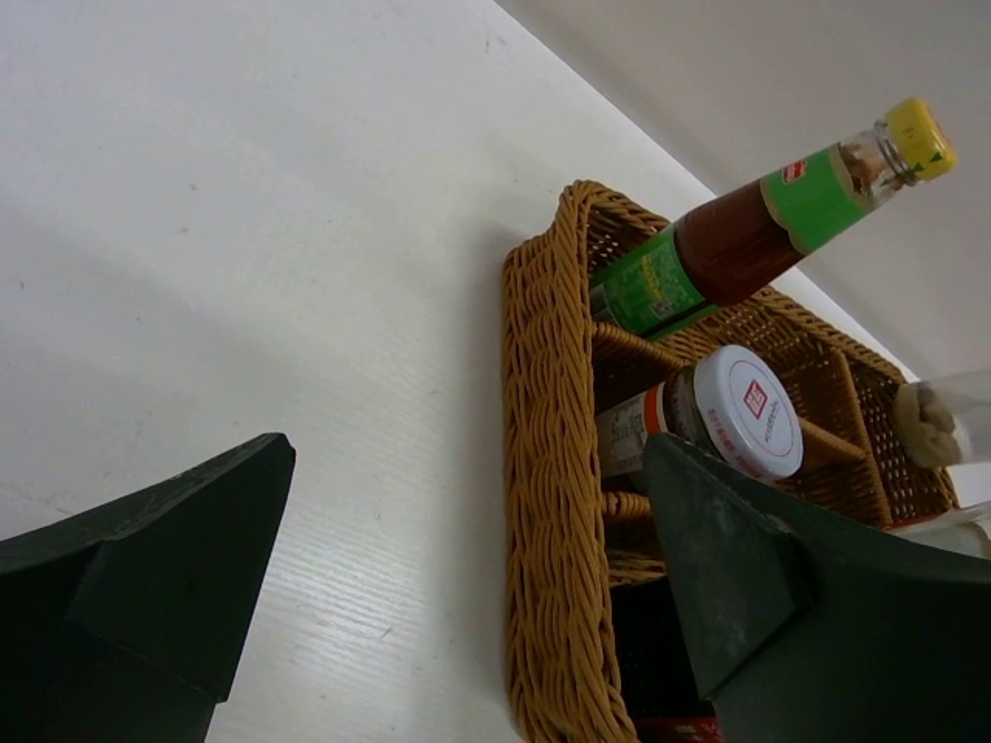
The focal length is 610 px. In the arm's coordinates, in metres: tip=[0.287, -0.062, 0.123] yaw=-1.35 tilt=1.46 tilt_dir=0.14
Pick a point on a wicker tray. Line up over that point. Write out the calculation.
Wicker tray: pixel (582, 540)
Going straight down, the gripper lands at: (299, 550)
Offset right in the image ~ 0.088 m
Offset up in the image ~ 0.004 m
Image right, in the arm's axes = (cos(yaw), sin(yaw)) = (cos(-1.35), sin(-1.35)) = (0.219, -0.976)
Image up, in the arm's axes = (-sin(yaw), cos(yaw)) = (0.976, 0.219)
Move = offset right * image right + offset up * image up = 0.088 * (0.219, -0.976) + 0.004 * (0.976, 0.219) = (0.023, -0.085) m
Goal = tip + move = (0.287, -0.062) + (0.023, -0.085) = (0.310, -0.147) m
Distance to move = sqrt(0.023**2 + (-0.085)**2) = 0.088 m
Lined up before the move (within 0.02 m)? 0.088 >= 0.02, so no
